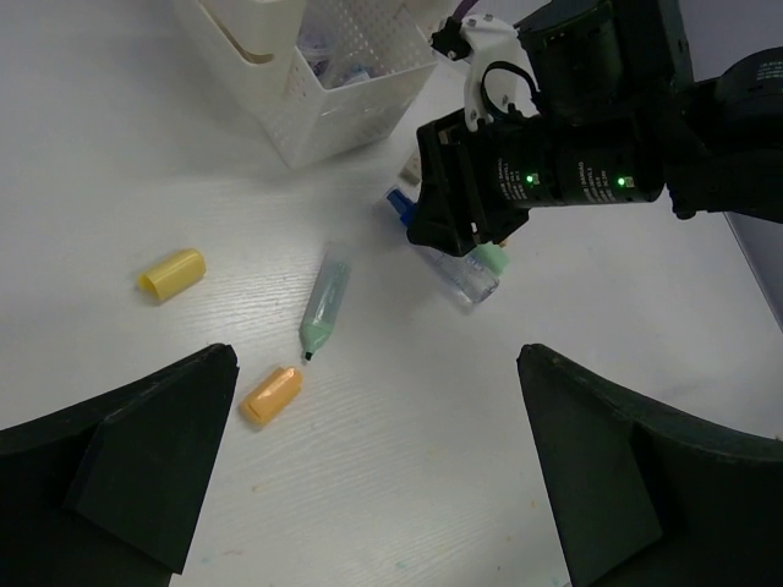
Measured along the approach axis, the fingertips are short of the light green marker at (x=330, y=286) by 0.168 meters.
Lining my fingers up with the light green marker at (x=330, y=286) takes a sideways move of 0.045 meters left.
